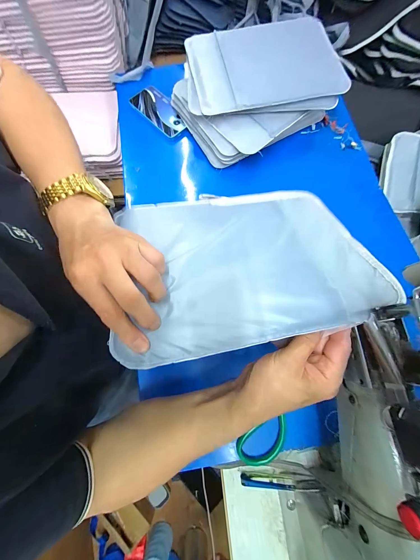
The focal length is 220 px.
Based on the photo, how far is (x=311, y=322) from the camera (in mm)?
214

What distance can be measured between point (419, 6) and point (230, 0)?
50.9 centimetres

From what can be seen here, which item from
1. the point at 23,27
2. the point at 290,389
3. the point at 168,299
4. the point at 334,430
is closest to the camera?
the point at 290,389

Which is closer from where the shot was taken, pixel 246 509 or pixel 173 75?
pixel 246 509

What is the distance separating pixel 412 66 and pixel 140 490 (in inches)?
42.38

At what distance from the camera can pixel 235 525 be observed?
33.2cm

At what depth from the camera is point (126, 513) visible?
62.3 cm

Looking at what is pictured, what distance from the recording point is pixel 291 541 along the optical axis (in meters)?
0.319

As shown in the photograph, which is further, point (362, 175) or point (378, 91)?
point (378, 91)

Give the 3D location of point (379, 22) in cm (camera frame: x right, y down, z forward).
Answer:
(44.3, -67.2, 57.1)

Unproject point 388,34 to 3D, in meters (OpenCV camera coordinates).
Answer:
(0.469, -0.646, 0.575)

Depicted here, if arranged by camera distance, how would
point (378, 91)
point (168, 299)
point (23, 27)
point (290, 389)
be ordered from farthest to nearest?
point (378, 91)
point (23, 27)
point (168, 299)
point (290, 389)

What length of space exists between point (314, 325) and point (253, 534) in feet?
1.189

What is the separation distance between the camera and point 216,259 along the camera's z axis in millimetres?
262

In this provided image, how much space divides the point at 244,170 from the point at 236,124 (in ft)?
0.301

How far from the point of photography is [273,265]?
0.817ft

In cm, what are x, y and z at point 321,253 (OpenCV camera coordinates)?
(13.1, -3.1, 25.7)

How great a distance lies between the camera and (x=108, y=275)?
186 millimetres

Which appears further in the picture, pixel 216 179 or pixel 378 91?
pixel 378 91

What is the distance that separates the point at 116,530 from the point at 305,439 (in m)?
0.663

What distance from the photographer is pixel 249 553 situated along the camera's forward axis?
32.3 cm

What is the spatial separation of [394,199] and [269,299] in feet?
1.888

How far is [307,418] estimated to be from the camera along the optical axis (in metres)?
0.342
